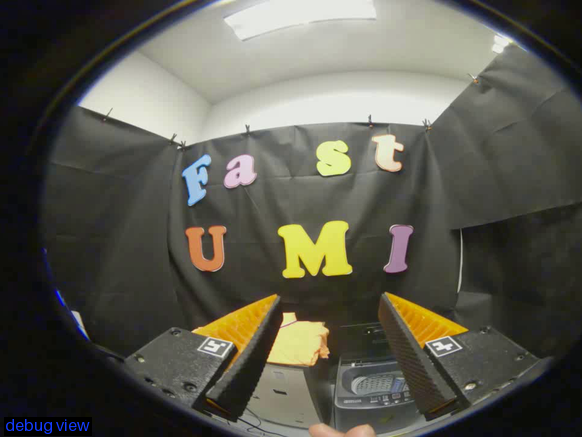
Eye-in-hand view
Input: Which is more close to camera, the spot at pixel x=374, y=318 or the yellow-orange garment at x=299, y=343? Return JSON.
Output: {"estimate": "yellow-orange garment at x=299, y=343"}
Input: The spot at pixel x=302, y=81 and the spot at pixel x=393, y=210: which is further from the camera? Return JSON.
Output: {"estimate": "spot at pixel x=302, y=81"}
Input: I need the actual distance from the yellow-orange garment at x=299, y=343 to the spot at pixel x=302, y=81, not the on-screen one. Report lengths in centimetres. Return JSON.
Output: {"estimate_cm": 223.5}
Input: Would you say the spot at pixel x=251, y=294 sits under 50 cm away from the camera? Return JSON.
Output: {"estimate": false}
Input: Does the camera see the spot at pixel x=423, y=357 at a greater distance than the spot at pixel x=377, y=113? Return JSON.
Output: {"estimate": false}
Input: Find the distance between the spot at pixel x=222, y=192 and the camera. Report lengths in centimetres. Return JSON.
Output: {"estimate_cm": 113.1}
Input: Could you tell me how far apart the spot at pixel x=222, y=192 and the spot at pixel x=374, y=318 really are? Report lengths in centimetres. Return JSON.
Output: {"estimate_cm": 119.2}
